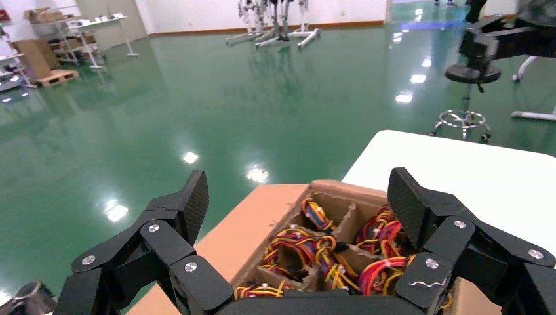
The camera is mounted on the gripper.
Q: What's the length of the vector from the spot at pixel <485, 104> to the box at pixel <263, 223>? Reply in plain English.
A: The spot at pixel <485, 104> and the box at pixel <263, 223> sit about 292 centimetres from each other.
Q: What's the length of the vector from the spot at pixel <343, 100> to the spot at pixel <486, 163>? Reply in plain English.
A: The spot at pixel <343, 100> and the spot at pixel <486, 163> sit about 222 centimetres from each other.
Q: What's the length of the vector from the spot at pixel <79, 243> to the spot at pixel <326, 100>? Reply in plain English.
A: The spot at pixel <79, 243> and the spot at pixel <326, 100> sit about 250 centimetres from each other.
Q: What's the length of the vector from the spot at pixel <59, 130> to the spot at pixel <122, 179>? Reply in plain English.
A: The spot at pixel <59, 130> and the spot at pixel <122, 179> sit about 148 centimetres from each other.
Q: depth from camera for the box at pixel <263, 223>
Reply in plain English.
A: The z-distance from the camera to the box at pixel <263, 223> is 48 centimetres.
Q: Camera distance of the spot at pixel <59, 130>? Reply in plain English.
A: The depth of the spot at pixel <59, 130> is 310 centimetres.
